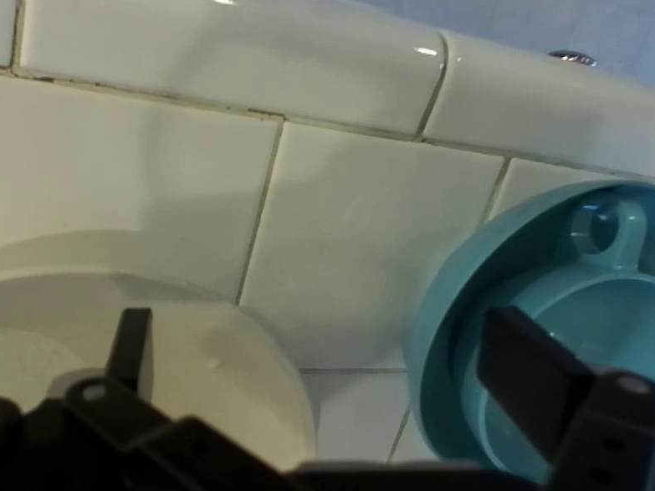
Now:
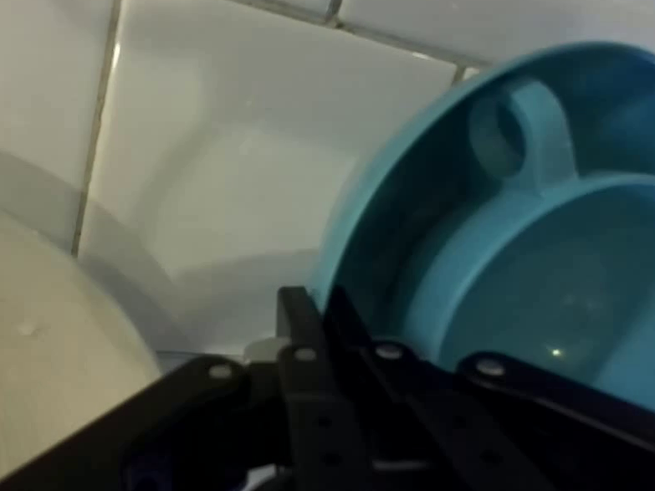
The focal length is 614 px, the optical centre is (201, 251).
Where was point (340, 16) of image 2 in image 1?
[424, 134]
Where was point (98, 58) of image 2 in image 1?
[261, 180]
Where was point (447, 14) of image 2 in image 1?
[500, 125]
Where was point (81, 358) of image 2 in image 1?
[248, 381]
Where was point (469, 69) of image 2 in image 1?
[514, 159]
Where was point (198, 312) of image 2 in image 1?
[316, 340]
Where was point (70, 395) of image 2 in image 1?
[237, 405]
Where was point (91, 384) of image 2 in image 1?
[253, 398]
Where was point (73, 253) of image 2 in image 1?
[236, 307]
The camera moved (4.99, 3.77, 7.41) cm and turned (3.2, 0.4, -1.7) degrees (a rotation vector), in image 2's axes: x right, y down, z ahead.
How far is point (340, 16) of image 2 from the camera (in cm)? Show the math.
In image 1: (424, 134)
Lens distortion: small
Corrected for the turn = (424, 134) rotated by (-3.2, -0.4, 1.7) degrees = (420, 176)
Parallax in y = 176 - 16 = 160 px
Pixels from centre = 176 - 251 = -75 px
Depth = (focal length * move down - pixels from centre * move ahead) / parallax = (614 * 3.77 - (-75) * 7.41) / 160 = (2314.78 - (-555.75)) / 160 = 2870.53 / 160 = 17.9 cm
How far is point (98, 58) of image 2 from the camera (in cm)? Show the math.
In image 1: (261, 180)
Lens distortion: small
Corrected for the turn = (261, 180) rotated by (-3.2, -0.4, 1.7) degrees = (258, 216)
Parallax in x = 258 - 98 = 160 px
Pixels from centre = 258 - 201 = 57 px
Depth = (focal length * move right - pixels from centre * move ahead) / parallax = (614 * 4.99 - 57 * 7.41) / 160 = (3063.86 - 422.37) / 160 = 2641.49 / 160 = 16.5 cm
